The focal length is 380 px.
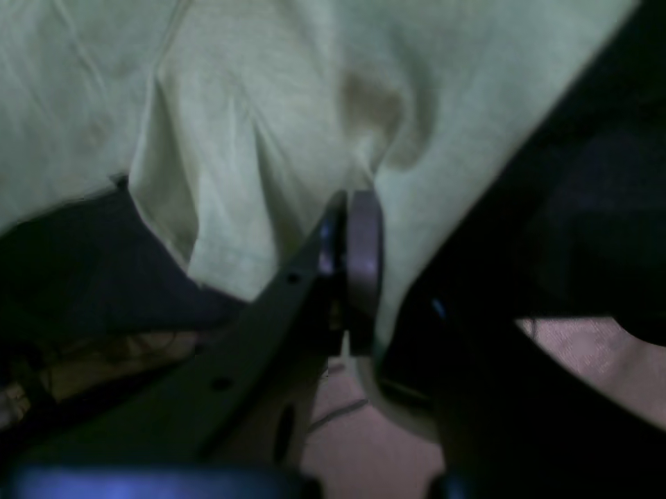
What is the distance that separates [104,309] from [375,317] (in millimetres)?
214

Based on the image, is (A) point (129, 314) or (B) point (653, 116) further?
(A) point (129, 314)

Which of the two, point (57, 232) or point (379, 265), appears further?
point (57, 232)

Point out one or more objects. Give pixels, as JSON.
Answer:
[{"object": "fabric", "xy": [240, 103]}]

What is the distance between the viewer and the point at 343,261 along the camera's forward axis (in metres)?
0.093

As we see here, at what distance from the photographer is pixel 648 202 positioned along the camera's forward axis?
88 millimetres

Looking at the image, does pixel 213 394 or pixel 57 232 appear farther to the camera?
pixel 57 232

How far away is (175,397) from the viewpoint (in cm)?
5.7

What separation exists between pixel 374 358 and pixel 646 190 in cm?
8.1

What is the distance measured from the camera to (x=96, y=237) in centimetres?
22.4

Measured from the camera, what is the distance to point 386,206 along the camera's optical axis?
0.308 ft

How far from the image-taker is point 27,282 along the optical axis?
28.6 cm

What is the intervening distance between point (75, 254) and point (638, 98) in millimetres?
276

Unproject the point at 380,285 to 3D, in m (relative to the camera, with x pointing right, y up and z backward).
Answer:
(0.011, -0.009, -0.089)

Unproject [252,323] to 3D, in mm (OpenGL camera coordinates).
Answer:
(-15, -14, -72)

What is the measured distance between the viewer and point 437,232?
90mm

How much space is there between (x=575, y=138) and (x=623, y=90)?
0.047 feet

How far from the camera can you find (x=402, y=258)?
0.290ft
